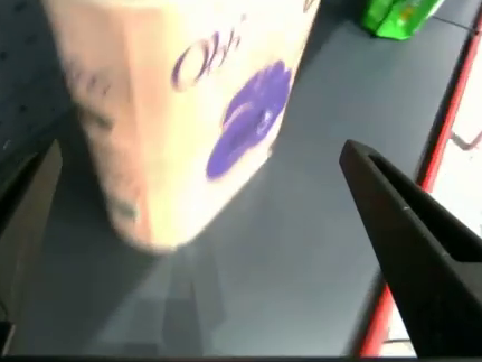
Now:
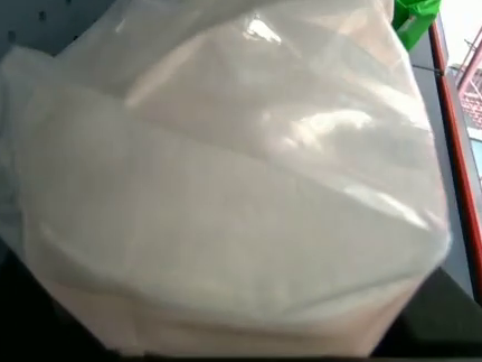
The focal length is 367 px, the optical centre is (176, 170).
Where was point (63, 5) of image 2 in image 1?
out of view
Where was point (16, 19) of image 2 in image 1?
out of view
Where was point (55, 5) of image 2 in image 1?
out of view
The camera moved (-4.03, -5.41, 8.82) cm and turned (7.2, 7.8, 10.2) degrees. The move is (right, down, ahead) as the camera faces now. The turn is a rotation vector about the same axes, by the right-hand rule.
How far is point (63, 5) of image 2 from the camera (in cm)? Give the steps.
In image 1: out of view, so can't triangulate
Depth ≈ 21.5 cm
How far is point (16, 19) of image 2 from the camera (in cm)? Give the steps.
In image 1: out of view, so can't triangulate
Depth ≈ 18.6 cm
